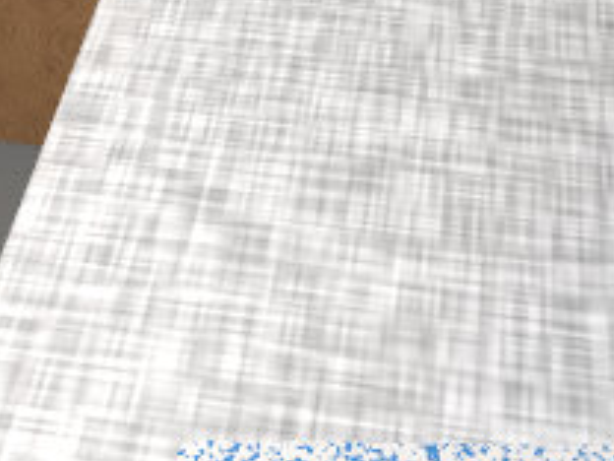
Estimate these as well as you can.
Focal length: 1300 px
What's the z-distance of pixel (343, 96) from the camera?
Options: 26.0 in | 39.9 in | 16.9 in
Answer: 26.0 in
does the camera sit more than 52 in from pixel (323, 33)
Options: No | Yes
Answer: No
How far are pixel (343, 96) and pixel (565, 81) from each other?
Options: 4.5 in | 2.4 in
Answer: 4.5 in
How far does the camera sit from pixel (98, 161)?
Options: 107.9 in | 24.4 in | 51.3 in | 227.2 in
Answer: 24.4 in
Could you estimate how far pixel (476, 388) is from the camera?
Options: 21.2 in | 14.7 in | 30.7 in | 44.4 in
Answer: 21.2 in
